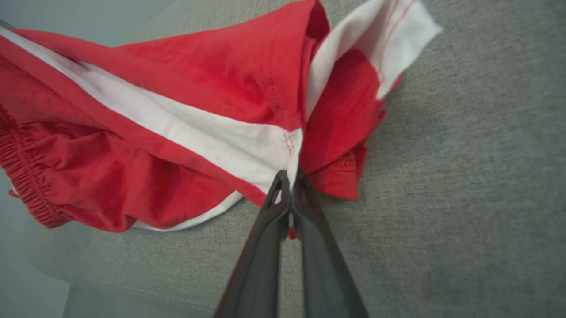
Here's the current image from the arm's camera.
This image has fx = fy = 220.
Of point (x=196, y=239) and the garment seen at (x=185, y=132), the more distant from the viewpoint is point (x=196, y=239).
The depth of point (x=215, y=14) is 22.8 centimeters.
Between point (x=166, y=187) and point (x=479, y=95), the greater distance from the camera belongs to point (x=166, y=187).
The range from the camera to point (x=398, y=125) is 10.5 centimeters.
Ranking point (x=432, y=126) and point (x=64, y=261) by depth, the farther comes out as point (x=64, y=261).
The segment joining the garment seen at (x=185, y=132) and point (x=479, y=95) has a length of 15.1 centimeters.
